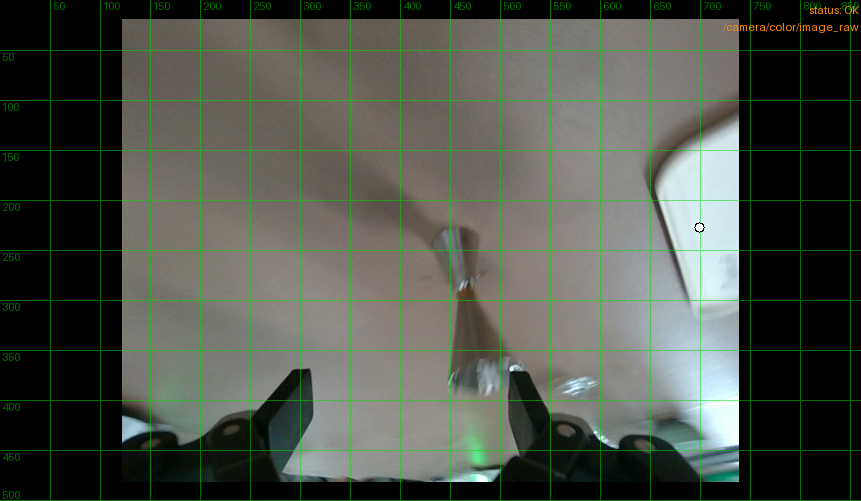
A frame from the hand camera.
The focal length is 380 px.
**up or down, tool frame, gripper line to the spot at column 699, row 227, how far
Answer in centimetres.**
Up by 7.1 cm.

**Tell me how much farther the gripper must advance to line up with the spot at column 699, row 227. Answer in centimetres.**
17.2 cm.

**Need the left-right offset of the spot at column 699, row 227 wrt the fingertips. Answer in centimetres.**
Right by 24.7 cm.

